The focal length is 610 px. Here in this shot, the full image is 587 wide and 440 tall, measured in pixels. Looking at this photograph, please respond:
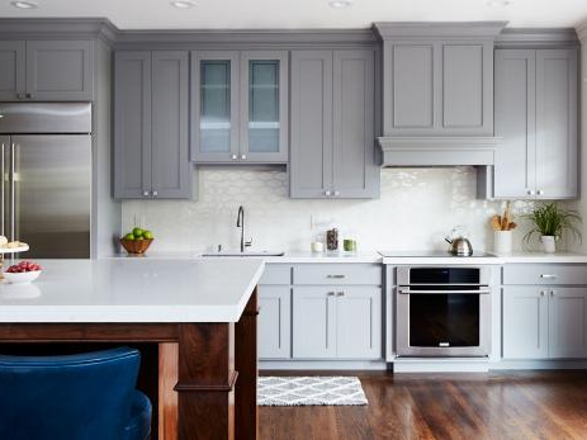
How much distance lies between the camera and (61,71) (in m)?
4.58

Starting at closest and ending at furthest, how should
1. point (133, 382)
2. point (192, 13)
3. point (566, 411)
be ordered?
point (133, 382), point (566, 411), point (192, 13)

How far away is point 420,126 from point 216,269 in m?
2.55

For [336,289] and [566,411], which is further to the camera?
[336,289]

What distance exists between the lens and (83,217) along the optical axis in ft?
14.8

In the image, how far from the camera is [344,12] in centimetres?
432

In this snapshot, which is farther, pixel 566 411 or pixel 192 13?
pixel 192 13

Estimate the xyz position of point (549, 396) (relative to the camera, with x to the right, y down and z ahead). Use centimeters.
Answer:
(170, 117, 398)

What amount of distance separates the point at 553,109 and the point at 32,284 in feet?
13.3

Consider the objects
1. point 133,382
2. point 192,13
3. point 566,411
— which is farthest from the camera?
point 192,13

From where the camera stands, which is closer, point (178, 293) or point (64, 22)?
point (178, 293)

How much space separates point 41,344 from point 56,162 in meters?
2.62

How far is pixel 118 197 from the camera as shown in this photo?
487 cm

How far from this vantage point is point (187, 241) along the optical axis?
5197mm

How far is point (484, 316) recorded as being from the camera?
4439mm

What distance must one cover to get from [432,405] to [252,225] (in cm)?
215

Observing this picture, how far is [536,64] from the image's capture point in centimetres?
474

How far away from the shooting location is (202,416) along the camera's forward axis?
1.76m

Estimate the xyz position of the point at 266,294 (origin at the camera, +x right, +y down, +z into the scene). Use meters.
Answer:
(-0.20, 0.56, 4.55)

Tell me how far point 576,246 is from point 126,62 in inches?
154

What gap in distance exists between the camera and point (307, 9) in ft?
14.1

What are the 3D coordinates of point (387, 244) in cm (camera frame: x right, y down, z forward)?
(80, 20, 514)

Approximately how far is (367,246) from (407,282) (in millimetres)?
764
